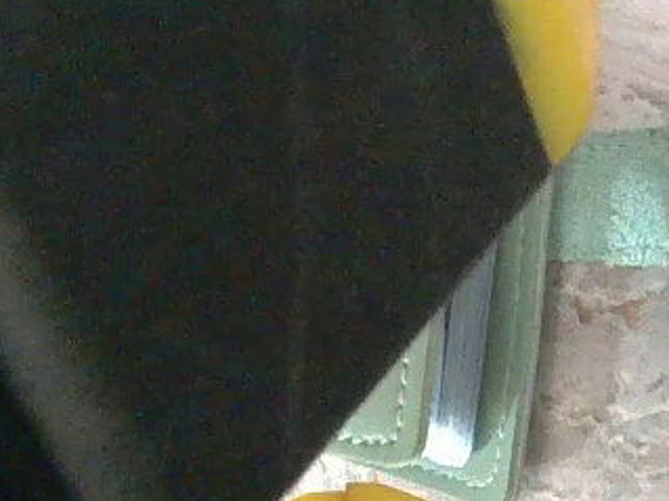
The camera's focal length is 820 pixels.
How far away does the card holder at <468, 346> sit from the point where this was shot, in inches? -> About 5.3 inches
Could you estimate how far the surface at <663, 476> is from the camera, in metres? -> About 0.122 metres
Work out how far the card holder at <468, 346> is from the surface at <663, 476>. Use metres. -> About 0.035 metres
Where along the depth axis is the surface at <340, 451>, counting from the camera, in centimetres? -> About 14.2 centimetres
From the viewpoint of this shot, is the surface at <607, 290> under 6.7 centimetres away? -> No
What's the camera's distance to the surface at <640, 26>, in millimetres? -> About 131 millimetres
